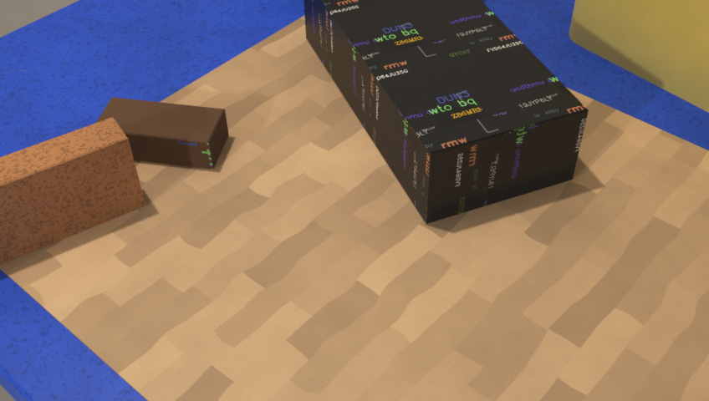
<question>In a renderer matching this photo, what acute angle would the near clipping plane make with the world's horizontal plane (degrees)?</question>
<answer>46</answer>
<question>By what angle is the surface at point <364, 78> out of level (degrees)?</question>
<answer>90</answer>
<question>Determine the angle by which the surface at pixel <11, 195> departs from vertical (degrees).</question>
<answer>0</answer>
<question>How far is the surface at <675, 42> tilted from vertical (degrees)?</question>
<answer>0</answer>
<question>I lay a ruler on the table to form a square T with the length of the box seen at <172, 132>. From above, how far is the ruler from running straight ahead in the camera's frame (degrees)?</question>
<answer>10</answer>
